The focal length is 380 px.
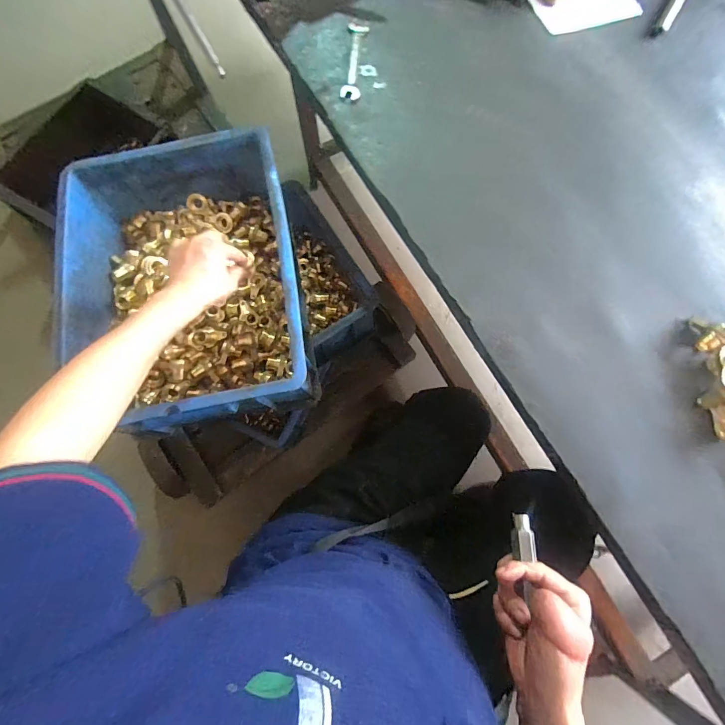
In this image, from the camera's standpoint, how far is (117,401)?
353 mm

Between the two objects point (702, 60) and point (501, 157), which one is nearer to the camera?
point (501, 157)

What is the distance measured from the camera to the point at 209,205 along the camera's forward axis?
628 mm

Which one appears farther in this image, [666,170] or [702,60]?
[702,60]

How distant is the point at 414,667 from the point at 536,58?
716 mm

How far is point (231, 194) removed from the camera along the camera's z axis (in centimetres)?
62.3

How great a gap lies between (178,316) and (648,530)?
54.1 cm

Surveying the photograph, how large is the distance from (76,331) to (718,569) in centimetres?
78.6

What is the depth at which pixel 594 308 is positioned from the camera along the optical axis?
0.449 metres

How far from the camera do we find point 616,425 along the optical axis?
0.416 m

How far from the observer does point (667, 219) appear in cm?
48.7

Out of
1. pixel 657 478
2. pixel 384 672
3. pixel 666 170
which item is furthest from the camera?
pixel 666 170

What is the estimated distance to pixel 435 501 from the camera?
57.9cm

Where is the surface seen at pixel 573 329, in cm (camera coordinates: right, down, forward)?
(24.7, -3.9, 44.0)

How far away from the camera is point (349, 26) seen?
0.563 meters

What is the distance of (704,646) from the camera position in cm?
36.0

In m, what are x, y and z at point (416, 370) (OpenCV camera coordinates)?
(0.141, 0.020, 0.982)

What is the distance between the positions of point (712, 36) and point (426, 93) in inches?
17.60

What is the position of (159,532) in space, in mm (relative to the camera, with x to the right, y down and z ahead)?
(-480, 401, 889)

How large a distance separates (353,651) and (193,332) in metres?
0.464

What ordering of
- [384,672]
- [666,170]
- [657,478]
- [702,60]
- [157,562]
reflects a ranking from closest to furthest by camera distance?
[384,672], [657,478], [666,170], [702,60], [157,562]

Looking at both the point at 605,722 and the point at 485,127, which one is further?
the point at 605,722

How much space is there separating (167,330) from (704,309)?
2.023ft
